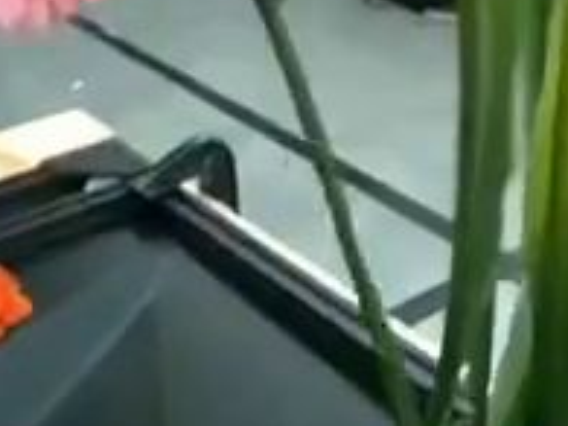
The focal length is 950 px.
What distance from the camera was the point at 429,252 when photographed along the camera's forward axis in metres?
2.059

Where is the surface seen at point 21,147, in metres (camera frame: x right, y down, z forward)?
(-0.194, -0.050, 0.718)

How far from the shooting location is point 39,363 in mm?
79

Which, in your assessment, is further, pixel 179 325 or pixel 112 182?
pixel 112 182

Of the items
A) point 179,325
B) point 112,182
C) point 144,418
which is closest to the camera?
point 144,418

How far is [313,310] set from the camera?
0.512 m

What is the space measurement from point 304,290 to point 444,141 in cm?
202.0

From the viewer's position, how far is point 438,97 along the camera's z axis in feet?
8.989

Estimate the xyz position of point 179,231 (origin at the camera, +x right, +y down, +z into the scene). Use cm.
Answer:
(-6.5, 1.1, 60.5)

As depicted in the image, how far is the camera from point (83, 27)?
3.379 meters

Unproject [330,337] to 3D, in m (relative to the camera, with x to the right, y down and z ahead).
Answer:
(0.025, 0.064, 0.501)

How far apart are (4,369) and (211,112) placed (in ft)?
8.669

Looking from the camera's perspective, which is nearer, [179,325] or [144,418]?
[144,418]

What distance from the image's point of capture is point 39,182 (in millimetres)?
647

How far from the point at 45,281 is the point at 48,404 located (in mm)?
516

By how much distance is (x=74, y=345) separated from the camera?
3.23 inches

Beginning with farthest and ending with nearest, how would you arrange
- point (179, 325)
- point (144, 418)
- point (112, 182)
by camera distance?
point (112, 182) → point (179, 325) → point (144, 418)

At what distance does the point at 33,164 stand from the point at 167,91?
2.181m

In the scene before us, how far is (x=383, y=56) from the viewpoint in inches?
119.71

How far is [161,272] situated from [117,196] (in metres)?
0.078

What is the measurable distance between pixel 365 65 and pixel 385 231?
972 mm

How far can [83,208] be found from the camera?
0.620m
